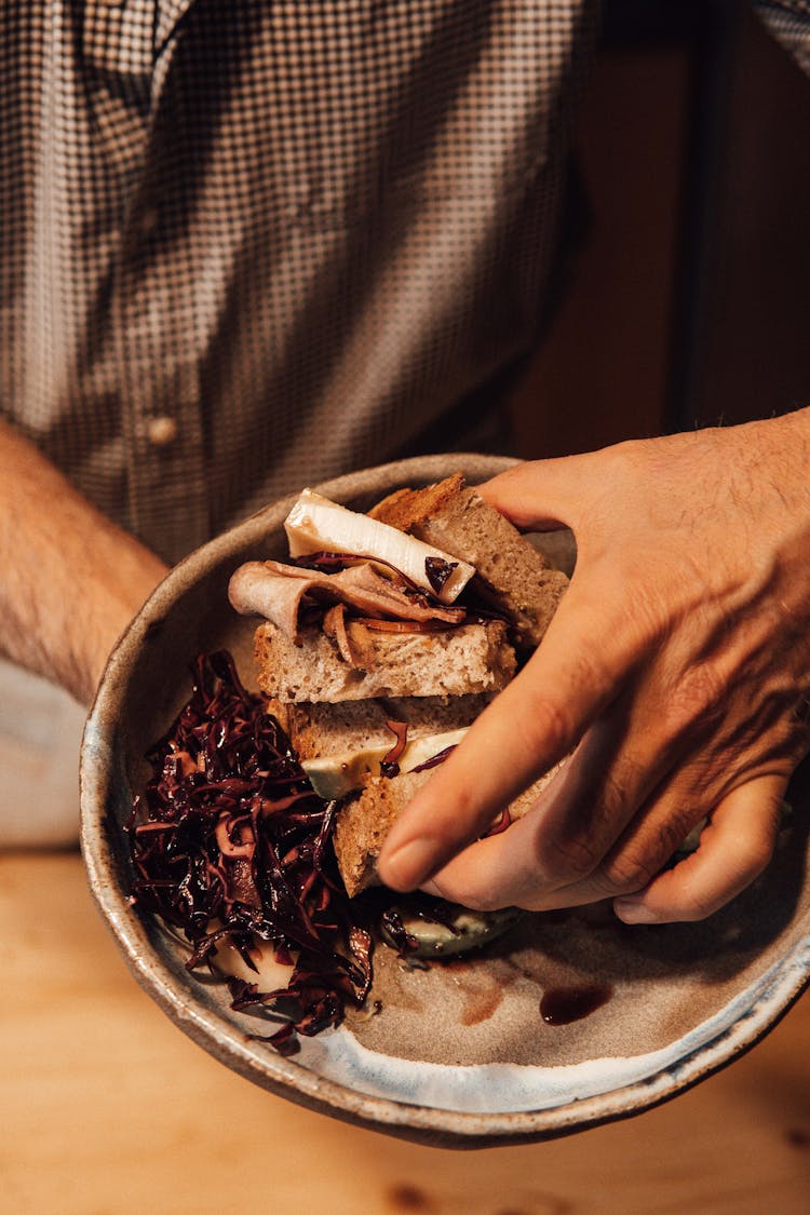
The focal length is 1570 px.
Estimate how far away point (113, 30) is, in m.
0.56
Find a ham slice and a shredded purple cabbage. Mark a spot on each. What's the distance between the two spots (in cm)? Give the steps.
Ham slice: at (328, 589), depth ≈ 45.0 cm
Shredded purple cabbage: at (246, 855), depth ≈ 46.3 cm
Offset across the image ≈ 8.3 cm
Depth offset = 46.3 − 45.0 = 1.3 cm
Straight-line distance = √(offset across the image² + depth offset²) = √(8.3² + 1.3²) = 8.4 cm
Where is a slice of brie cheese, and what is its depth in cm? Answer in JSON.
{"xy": [369, 543], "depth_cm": 45.8}
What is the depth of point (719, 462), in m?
0.46
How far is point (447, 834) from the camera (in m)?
0.38
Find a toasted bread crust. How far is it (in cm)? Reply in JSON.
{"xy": [386, 663], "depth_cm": 44.8}
